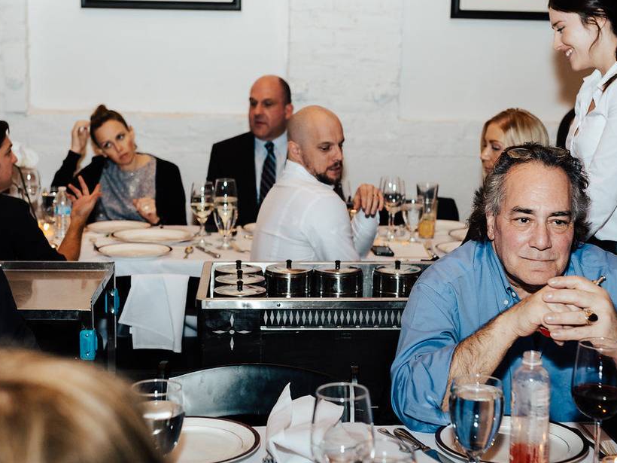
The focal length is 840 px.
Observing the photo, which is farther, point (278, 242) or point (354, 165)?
point (354, 165)

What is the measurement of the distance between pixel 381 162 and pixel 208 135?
3.82 ft

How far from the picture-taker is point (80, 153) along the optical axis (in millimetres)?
5163

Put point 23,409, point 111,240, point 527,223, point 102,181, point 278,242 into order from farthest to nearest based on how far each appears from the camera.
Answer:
1. point 102,181
2. point 111,240
3. point 278,242
4. point 527,223
5. point 23,409

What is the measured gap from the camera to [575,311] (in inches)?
65.3

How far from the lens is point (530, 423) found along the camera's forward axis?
1344mm

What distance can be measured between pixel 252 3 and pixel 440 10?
1.24 m

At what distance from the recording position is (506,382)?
1977mm

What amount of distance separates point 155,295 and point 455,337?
72.9 inches

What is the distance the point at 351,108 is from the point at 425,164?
0.63 metres

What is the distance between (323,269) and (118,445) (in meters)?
2.26

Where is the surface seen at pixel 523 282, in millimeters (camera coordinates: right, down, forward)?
(505, 120, 1968)

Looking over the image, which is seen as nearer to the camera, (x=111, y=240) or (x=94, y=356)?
(x=94, y=356)

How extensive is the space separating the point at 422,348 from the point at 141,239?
244 cm

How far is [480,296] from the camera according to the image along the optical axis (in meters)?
2.01

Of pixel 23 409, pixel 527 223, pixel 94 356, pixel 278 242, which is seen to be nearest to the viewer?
pixel 23 409

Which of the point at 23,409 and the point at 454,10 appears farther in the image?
the point at 454,10

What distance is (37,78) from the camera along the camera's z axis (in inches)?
216

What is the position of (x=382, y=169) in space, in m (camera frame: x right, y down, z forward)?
(0.50, -0.42, 5.65)

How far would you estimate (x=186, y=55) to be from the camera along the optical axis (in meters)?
5.54

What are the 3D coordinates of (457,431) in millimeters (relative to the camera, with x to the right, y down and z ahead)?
(225, 302, 1268)

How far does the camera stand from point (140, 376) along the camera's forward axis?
331 cm

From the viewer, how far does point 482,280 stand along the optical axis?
2020 mm
